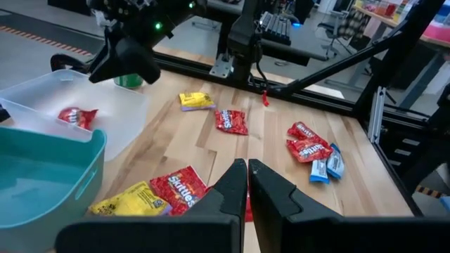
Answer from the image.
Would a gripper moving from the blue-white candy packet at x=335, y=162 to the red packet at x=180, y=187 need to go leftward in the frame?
Yes
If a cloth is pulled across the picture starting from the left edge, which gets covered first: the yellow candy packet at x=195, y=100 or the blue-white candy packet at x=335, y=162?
The yellow candy packet
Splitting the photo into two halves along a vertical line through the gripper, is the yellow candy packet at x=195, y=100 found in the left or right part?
Left
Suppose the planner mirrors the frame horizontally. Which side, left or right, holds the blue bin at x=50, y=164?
Right
